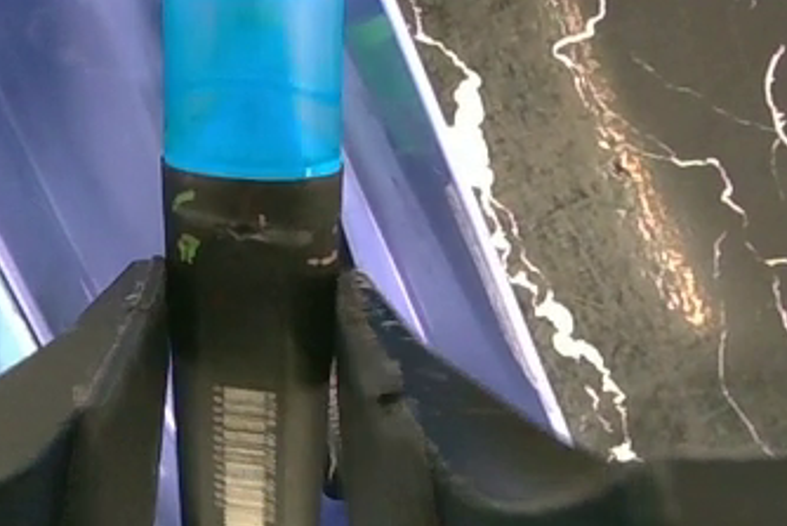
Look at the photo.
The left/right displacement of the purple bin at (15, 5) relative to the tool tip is 5.4 cm to the left.
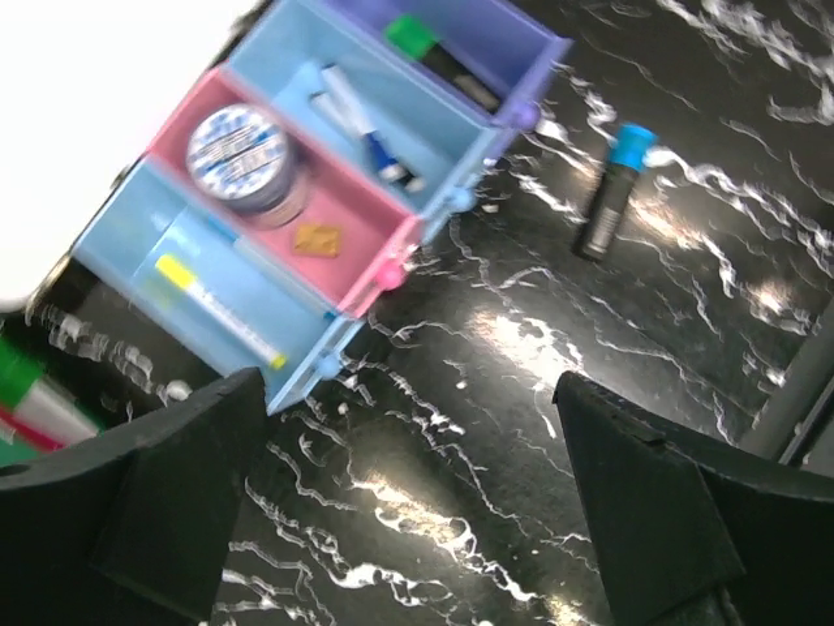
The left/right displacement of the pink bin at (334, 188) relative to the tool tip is 6.3 cm to the left.
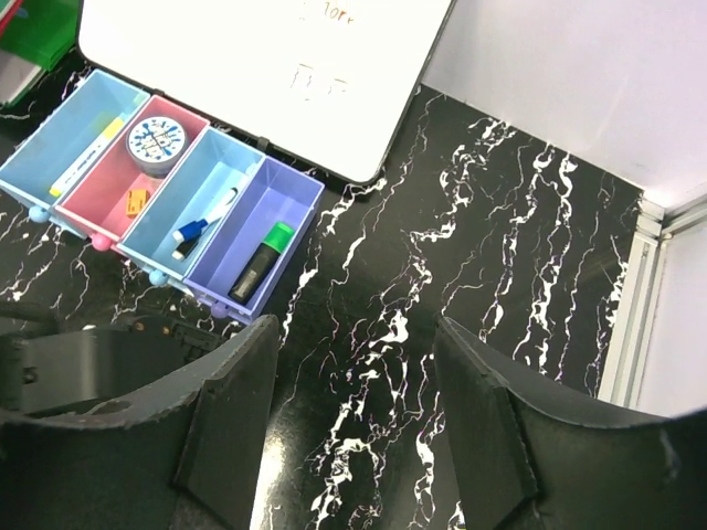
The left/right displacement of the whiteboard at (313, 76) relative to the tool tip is 4.9 cm to the left.
